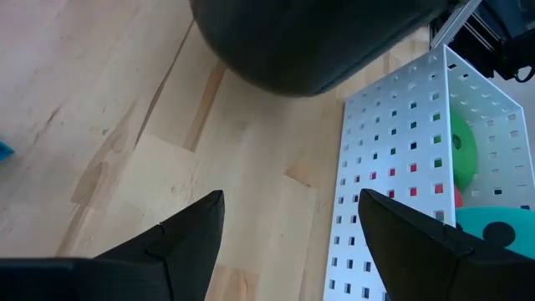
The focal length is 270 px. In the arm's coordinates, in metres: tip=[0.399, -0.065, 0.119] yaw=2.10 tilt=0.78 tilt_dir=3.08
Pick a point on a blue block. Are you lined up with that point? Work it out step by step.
Blue block: pixel (6, 151)
Spot straight below the gripper: (203, 215)
Error right in the picture ≈ -0.127 m
Error up in the picture ≈ 0.034 m
Picture right, in the arm's axes = (cos(yaw), sin(yaw)) = (cos(2.10), sin(2.10)) = (-0.505, 0.863)
Picture up, in the arm's axes = (-sin(yaw), cos(yaw)) = (-0.863, -0.505)
Move = error right × picture right + error up × picture up = -0.127 × (-0.505, 0.863) + 0.034 × (-0.863, -0.505) = (0.035, -0.127) m
Goal = tip + move = (0.399, -0.065) + (0.035, -0.127) = (0.434, -0.192) m
Length of the move = √(0.035² + (-0.127)²) = 0.132 m
Lined up (within 0.02 m)? 0.132 ≥ 0.02, so no
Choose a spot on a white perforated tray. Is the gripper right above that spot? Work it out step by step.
White perforated tray: pixel (396, 134)
Spot straight below the gripper: (203, 215)
Error right in the picture ≈ 0.151 m
Error up in the picture ≈ 0.072 m
Picture right, in the arm's axes = (cos(yaw), sin(yaw)) = (cos(2.10), sin(2.10)) = (-0.505, 0.863)
Picture up, in the arm's axes = (-sin(yaw), cos(yaw)) = (-0.863, -0.505)
Move = error right × picture right + error up × picture up = 0.151 × (-0.505, 0.863) + 0.072 × (-0.863, -0.505) = (-0.138, 0.094) m
Goal = tip + move = (0.399, -0.065) + (-0.138, 0.094) = (0.261, 0.029) m
Length of the move = √((-0.138)² + 0.094²) = 0.167 m
Lined up (within 0.02 m)? 0.167 ≥ 0.02, so no
